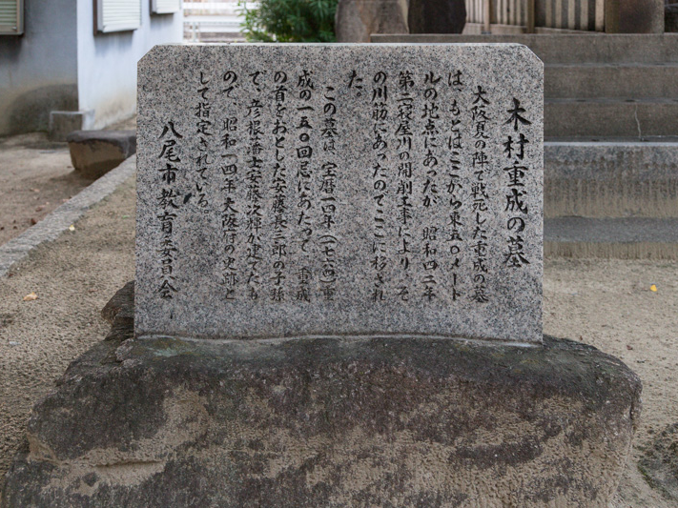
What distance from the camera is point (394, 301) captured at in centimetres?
254

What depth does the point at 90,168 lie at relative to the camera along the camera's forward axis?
760cm

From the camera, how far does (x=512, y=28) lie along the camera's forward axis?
8821 mm

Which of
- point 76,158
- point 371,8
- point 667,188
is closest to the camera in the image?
point 667,188

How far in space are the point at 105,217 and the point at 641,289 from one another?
12.1 ft

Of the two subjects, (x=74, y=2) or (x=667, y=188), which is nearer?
(x=667, y=188)

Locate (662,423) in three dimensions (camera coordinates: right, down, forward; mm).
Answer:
(1303, 684, 3090)

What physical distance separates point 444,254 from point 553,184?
2.85 metres

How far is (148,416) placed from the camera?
7.51 feet

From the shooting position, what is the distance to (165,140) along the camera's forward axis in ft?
8.20

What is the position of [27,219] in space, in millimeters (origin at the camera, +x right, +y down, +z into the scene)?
(-2515, -277, 6123)

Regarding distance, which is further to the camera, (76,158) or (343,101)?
(76,158)

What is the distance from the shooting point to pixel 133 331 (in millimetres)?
2718

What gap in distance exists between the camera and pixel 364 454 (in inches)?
91.1

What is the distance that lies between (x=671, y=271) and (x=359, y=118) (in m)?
3.09

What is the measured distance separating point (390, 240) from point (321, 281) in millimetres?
266

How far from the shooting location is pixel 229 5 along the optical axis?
80.5 feet

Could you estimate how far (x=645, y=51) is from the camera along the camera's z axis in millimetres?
6092

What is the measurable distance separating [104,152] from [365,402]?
593cm

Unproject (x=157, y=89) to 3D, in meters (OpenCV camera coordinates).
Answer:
(-0.59, -0.54, 2.49)

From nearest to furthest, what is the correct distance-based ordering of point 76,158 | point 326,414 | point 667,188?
point 326,414 → point 667,188 → point 76,158

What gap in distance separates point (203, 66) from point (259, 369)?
1003mm

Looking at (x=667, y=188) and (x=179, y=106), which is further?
(x=667, y=188)
